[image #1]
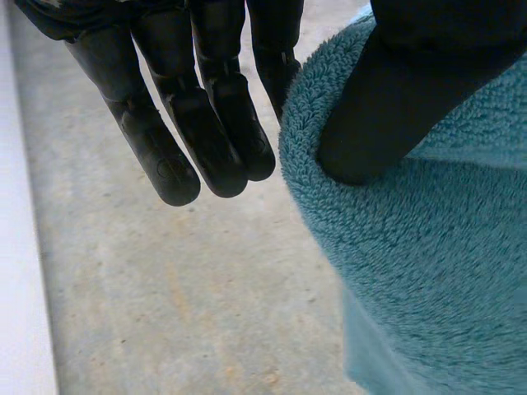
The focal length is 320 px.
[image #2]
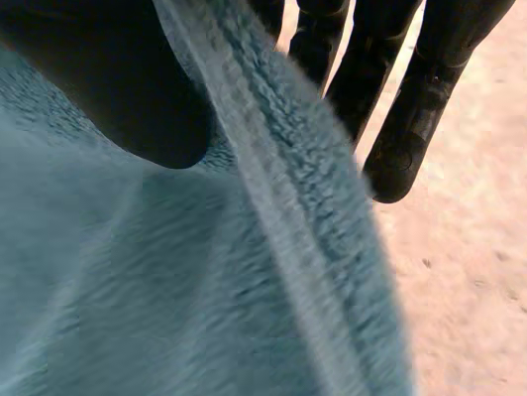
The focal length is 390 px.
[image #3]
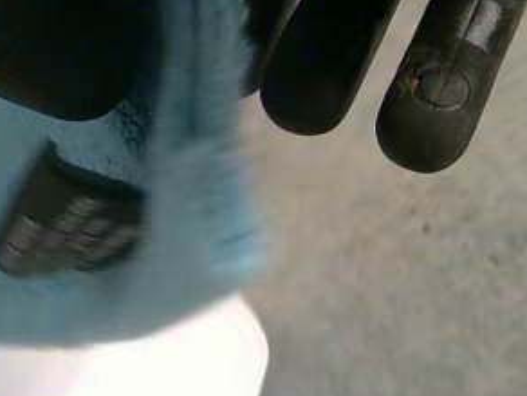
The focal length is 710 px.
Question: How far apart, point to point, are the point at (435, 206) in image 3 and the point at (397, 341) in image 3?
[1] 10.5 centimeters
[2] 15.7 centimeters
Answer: [2]

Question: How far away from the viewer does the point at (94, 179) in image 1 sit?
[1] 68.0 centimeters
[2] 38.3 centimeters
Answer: [1]

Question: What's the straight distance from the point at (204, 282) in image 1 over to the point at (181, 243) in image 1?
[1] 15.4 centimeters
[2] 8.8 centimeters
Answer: [2]

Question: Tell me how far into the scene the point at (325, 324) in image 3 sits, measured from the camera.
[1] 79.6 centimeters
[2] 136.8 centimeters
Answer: [1]

